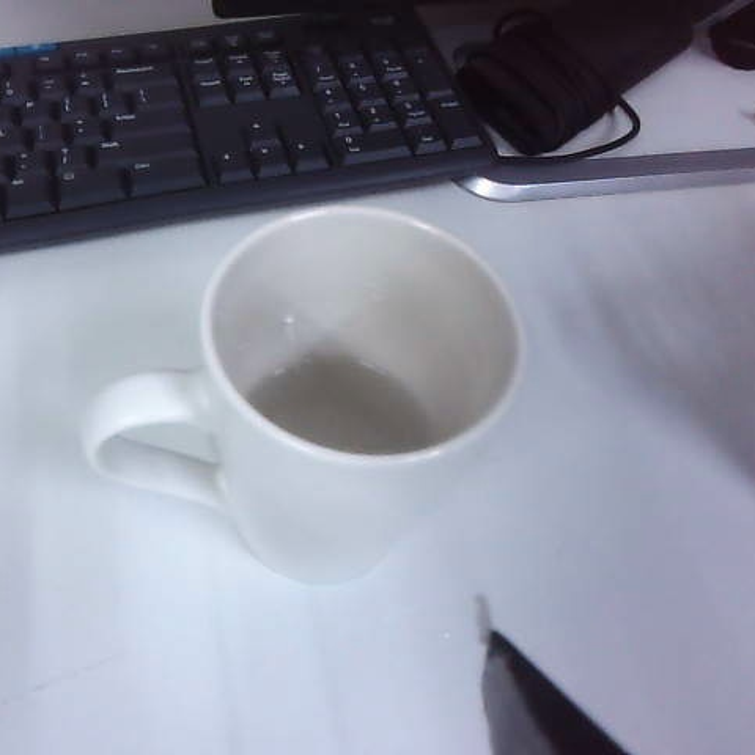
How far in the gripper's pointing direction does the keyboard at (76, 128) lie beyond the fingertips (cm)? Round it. Approx. 31 cm
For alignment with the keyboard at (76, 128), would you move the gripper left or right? Left
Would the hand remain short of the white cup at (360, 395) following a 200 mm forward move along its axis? No
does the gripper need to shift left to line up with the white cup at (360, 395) No
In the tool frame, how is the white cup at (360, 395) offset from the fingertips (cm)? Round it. Right by 4 cm, then down by 6 cm, then forward by 17 cm
